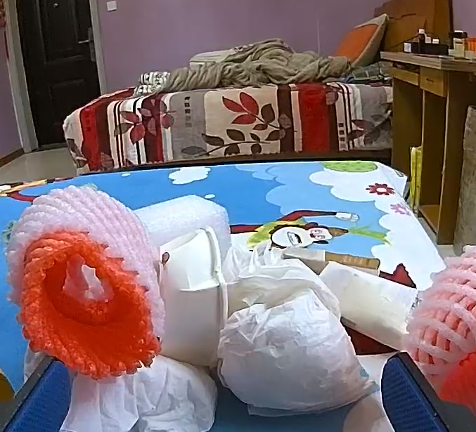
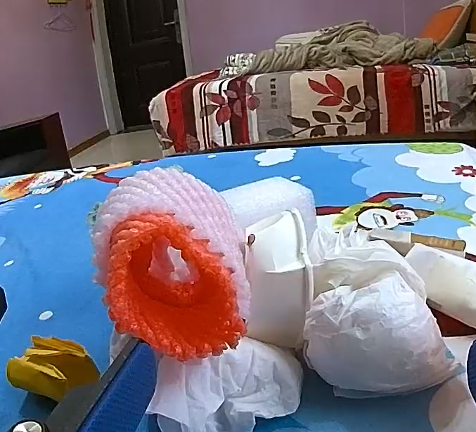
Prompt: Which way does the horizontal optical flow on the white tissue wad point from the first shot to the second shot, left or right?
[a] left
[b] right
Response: [b] right

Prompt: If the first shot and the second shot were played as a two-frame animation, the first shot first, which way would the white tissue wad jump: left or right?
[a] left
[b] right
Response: [b] right

